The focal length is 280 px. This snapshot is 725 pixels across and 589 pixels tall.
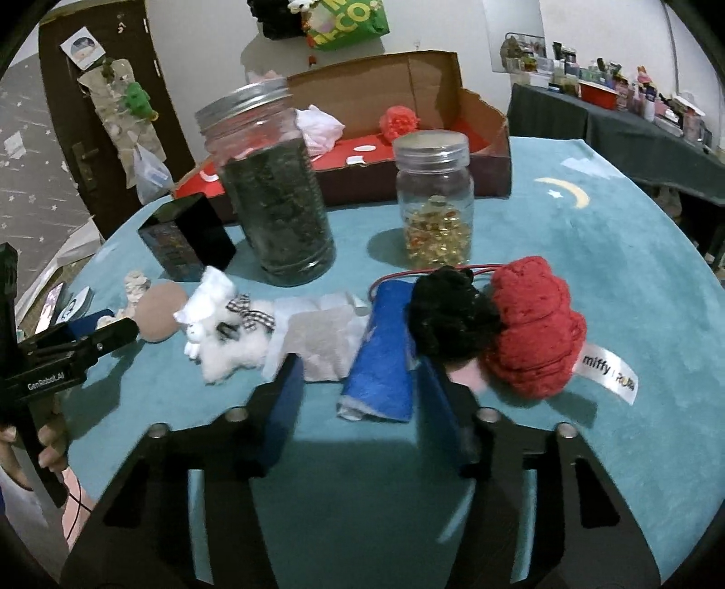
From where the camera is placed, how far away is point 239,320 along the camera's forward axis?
154 mm

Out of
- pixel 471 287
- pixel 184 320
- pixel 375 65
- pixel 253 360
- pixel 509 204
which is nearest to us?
pixel 471 287

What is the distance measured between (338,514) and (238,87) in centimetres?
164.4

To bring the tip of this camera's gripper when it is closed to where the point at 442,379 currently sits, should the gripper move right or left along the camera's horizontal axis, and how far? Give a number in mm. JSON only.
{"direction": "right", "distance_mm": 29}

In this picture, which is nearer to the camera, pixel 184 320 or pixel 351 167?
pixel 184 320

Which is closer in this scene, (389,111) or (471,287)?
(471,287)

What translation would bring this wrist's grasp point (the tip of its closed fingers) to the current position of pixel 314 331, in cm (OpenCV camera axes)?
(-2.4, -1.5, 1.1)

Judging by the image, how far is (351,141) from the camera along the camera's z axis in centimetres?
41.2

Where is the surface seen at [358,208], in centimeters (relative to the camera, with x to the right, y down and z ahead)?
(-0.1, -7.2, 24.2)

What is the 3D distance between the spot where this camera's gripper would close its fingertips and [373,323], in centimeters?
2.1

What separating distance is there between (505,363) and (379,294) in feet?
0.24

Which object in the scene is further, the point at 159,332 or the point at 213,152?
the point at 159,332

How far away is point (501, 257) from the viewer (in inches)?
6.40

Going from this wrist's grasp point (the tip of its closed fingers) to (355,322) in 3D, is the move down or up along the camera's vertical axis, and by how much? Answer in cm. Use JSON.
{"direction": "up", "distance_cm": 2.0}

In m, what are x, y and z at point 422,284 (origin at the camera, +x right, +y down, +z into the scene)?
(0.028, -0.002, 0.121)

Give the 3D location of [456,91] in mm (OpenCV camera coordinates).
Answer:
(150, -307, 336)

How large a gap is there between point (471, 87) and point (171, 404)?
4.644 ft

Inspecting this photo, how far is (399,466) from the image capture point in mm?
92

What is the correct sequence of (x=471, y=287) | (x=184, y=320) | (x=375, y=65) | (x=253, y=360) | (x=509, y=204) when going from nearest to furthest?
1. (x=471, y=287)
2. (x=253, y=360)
3. (x=184, y=320)
4. (x=509, y=204)
5. (x=375, y=65)

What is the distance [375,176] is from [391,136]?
0.609 feet

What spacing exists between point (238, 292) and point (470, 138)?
30.7cm

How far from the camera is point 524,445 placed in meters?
0.06

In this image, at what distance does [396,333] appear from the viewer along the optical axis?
12.1 cm

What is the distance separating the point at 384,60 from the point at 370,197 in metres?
0.28

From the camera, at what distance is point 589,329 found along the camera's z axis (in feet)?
0.36

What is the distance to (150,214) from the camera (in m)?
0.47

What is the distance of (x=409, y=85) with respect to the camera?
0.35 metres
